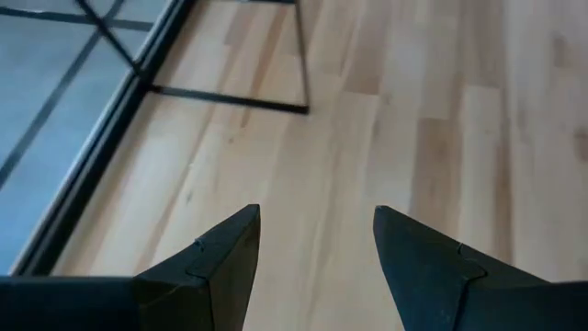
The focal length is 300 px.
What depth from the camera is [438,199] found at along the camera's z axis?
0.271 meters

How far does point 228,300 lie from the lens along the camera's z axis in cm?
6.9

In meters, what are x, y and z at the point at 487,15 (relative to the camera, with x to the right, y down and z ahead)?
(0.230, -0.184, 0.354)

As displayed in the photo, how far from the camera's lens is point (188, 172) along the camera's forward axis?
311 mm

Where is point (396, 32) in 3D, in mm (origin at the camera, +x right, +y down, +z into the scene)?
(122, -164, 359)

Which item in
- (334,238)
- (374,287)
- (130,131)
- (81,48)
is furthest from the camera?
(81,48)

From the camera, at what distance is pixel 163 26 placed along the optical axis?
38.7 cm

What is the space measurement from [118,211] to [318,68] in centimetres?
26.8

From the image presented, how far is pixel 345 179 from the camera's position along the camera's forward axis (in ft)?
0.949

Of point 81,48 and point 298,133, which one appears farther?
point 81,48

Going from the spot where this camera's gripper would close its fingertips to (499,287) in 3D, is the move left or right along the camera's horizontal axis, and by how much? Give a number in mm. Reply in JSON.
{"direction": "right", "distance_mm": 27}

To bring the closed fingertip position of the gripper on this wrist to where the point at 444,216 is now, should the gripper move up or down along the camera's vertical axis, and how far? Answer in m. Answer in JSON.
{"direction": "down", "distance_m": 0.024}

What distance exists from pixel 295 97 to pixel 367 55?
10.0 centimetres

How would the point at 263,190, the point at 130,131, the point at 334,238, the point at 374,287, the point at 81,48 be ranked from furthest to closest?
the point at 81,48 → the point at 130,131 → the point at 263,190 → the point at 334,238 → the point at 374,287

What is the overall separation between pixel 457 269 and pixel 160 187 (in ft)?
0.990

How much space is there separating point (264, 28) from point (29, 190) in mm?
1544

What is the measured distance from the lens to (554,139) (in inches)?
11.10

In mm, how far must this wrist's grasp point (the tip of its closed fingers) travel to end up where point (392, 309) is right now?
174

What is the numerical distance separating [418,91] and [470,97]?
5.3 cm

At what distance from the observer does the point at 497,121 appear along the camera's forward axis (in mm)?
296

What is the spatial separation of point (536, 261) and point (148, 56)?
0.454m

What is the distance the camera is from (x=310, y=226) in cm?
27.4

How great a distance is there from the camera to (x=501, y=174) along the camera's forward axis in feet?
0.900

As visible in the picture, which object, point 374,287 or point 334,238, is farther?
point 334,238

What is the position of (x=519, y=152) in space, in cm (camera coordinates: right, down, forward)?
(21.3, -1.5, 28.0)

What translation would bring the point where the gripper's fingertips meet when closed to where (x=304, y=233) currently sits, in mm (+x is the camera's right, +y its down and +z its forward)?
(-2, 41, 162)
